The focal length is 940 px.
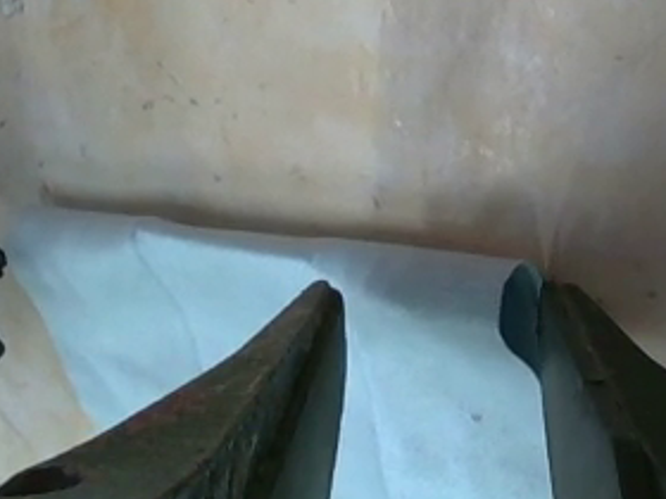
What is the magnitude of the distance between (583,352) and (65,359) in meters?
0.179

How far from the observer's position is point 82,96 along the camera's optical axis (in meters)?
0.215

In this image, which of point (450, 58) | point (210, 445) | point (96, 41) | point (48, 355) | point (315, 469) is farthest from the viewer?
point (48, 355)

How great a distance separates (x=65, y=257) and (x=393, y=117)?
0.336ft

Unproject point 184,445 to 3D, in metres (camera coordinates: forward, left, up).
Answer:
(0.087, 0.013, -0.017)

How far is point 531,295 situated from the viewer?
0.149 meters

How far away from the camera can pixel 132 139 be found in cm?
20.9

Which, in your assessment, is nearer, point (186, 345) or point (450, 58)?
point (450, 58)

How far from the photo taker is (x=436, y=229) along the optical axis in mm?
161

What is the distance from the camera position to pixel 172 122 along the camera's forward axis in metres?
0.198

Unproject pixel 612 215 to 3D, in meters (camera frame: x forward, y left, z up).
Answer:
(0.137, -0.042, 0.005)

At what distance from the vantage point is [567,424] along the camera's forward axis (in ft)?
0.361

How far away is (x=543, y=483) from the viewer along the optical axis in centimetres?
16.5

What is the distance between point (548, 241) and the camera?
147mm

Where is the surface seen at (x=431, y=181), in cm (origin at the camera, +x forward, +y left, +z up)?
(15.8, -1.7, 1.2)

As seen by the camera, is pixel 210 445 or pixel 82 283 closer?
pixel 210 445

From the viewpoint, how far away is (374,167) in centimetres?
16.5

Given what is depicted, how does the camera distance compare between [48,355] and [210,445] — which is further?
[48,355]

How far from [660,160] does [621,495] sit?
0.066m

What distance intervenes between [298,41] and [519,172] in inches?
1.90

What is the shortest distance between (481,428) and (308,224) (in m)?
0.051

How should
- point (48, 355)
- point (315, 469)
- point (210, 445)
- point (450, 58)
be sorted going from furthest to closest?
point (48, 355) > point (450, 58) > point (315, 469) > point (210, 445)

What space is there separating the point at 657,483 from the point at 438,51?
0.092 meters
